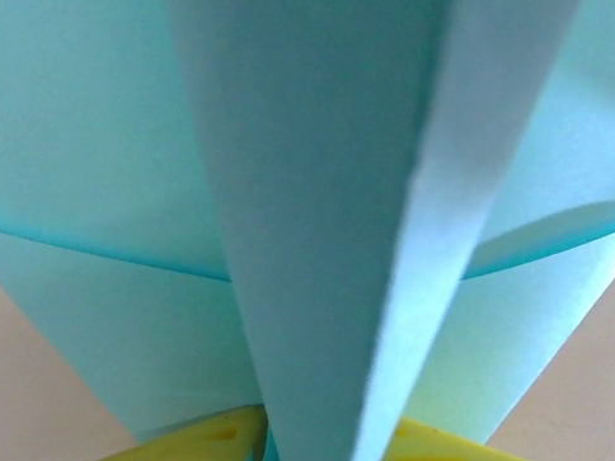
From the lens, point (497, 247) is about 0.08 m away.
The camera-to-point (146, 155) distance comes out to 0.07 m.
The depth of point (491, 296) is 0.08 m.
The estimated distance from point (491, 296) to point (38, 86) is 0.08 m.
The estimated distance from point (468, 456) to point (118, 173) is 0.06 m.
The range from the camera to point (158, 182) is 0.07 m.
